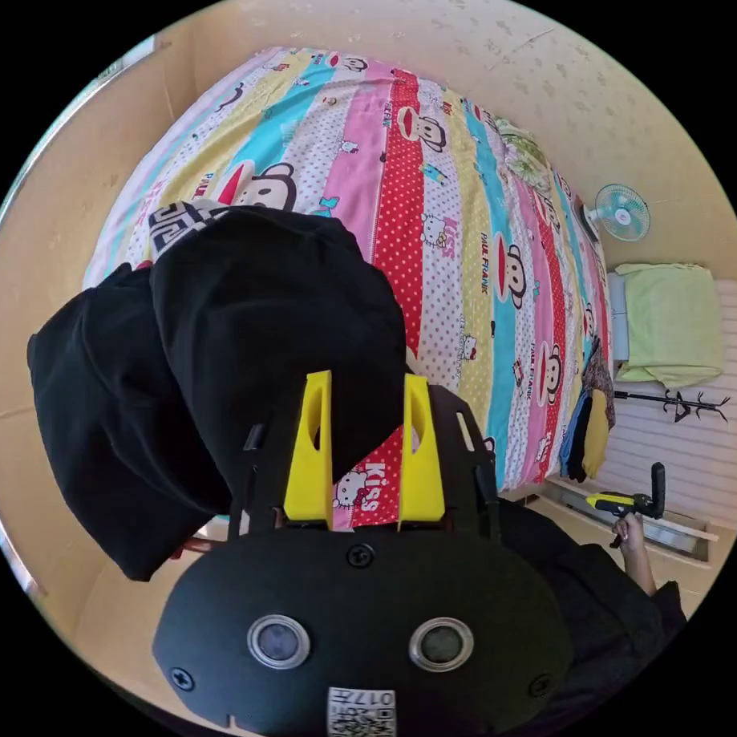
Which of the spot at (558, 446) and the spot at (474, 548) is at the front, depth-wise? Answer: spot at (474, 548)
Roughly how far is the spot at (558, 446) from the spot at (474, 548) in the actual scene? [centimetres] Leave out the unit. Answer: 91.7
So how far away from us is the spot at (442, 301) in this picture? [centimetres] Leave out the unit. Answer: 43.2
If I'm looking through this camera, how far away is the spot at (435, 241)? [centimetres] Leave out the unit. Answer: 42.7
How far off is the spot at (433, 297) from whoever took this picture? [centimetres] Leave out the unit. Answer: 42.4
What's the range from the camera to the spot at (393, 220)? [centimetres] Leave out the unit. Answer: 39.6
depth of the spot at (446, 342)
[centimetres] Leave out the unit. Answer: 43.6
